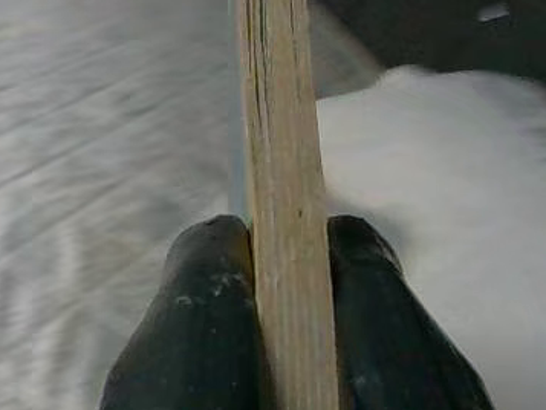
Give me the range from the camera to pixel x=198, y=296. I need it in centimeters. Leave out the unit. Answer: 6.9
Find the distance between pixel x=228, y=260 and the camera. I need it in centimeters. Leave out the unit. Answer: 7.5
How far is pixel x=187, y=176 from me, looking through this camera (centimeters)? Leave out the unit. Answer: 73.4
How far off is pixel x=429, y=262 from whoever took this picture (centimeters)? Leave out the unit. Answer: 43.9
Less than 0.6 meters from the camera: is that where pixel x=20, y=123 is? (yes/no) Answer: no
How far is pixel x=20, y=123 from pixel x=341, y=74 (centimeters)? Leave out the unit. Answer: 50.1
